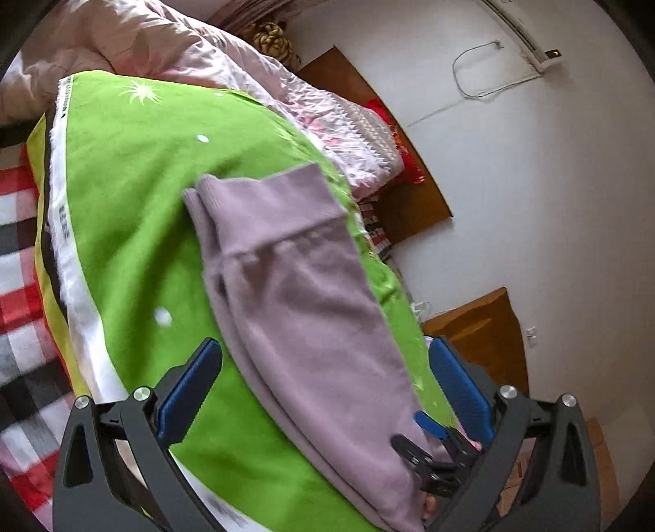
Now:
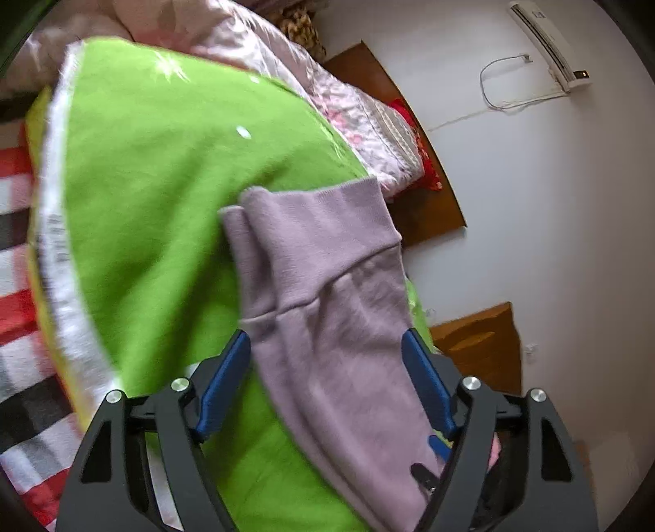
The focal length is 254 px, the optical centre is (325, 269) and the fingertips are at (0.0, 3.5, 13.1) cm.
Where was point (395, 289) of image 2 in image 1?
[346, 258]
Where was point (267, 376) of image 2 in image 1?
[218, 321]
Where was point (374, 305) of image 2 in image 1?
[324, 271]
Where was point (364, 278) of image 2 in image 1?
[312, 247]
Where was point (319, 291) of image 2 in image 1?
[258, 249]
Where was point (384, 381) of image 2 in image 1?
[344, 343]
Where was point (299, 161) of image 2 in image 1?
[253, 157]
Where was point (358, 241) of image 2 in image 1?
[302, 215]
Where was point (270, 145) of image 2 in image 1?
[226, 146]
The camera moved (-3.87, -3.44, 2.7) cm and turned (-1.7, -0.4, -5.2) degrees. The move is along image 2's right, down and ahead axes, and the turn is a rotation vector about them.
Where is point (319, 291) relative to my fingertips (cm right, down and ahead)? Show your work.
Match in image 1: (258, 249)
Lens distortion: small
Corrected for the turn = (258, 249) rotated by (1.7, 0.4, 5.2) degrees = (262, 236)
Disparity in x = 262 - 319 = -57 px
Pixels from centre = 262 - 325 = -63 px
Depth = (focal length · move right - pixels from centre · move ahead) / disparity = (254 · (-3.87) - (-63) · 2.7) / (-57) = (-982.98 - (-170.1)) / (-57) = -812.88 / (-57) = 14.3 cm
Right of the camera = (x - centre x) · depth / focal length = (319 - 325) · 14.3 / 254 = -0.3 cm
Down from the camera = (y - centre y) · depth / focal length = (291 - 269) · 14.3 / 254 = 1.2 cm
Offset = (right, down, depth) - fingertips = (-0.3, 1.2, 14.3) - (0.0, 3.5, 13.1) = (-0.3, -2.3, 1.2) cm
Is that point where the fingertips would close? no
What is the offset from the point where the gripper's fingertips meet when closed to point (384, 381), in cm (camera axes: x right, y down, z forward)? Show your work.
Match in image 1: (344, 343)
Lens distortion: too large to triangulate
Depth ≈ 19.1 cm
Right of the camera ≈ 4.9 cm
Down from the camera ≈ 9.3 cm
Offset = (right, down, depth) - fingertips = (4.9, 9.3, 19.1) - (0.0, 3.5, 13.1) = (4.9, 5.8, 6.0) cm
Is that point where the fingertips would close? no
